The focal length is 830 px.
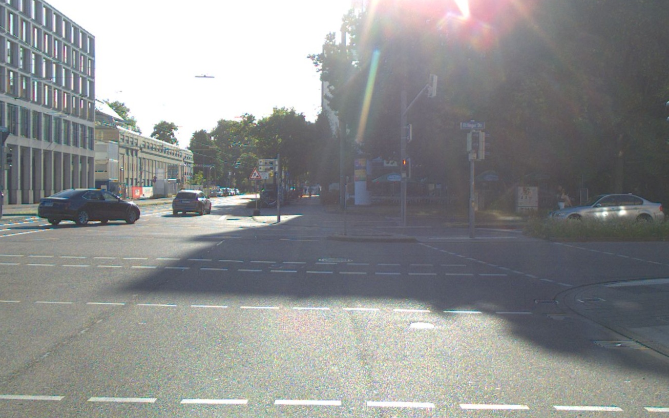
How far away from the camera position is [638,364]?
26.0 feet

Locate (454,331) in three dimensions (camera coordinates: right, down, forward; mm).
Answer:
(1394, 1358, 9626)

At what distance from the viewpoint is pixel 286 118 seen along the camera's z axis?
249ft

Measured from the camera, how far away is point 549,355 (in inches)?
328

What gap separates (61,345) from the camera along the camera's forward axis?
8227 millimetres

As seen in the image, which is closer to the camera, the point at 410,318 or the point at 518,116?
the point at 410,318

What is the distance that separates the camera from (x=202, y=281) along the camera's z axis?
14365 mm

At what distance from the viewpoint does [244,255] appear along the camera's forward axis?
1964cm

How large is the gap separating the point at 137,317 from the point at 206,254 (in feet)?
30.5

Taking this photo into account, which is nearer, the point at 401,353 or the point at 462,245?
the point at 401,353

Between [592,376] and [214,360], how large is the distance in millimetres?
3467

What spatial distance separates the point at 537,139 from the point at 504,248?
82.4 ft

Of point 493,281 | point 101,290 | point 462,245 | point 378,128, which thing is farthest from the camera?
point 378,128

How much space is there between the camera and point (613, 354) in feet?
27.8

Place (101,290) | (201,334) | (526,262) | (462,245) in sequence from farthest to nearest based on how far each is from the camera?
(462,245) > (526,262) > (101,290) > (201,334)

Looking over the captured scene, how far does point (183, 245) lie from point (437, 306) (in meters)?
11.8

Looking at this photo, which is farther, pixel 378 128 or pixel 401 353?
pixel 378 128

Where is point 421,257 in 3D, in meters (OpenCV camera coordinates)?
(2.09, 1.10, 19.74)

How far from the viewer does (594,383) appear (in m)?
7.01

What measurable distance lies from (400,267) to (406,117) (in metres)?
28.0

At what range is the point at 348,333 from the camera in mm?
9375

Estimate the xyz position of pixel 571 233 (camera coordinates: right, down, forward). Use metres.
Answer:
(7.05, 0.70, 24.53)

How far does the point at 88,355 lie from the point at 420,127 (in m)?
37.7
